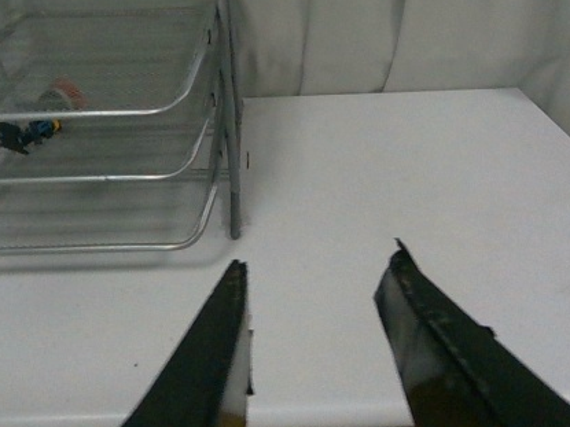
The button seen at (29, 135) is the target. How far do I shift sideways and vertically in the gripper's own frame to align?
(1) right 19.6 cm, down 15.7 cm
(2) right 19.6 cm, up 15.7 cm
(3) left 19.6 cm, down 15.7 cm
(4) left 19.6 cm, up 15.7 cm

3

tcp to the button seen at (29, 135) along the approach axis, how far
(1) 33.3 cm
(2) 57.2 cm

1

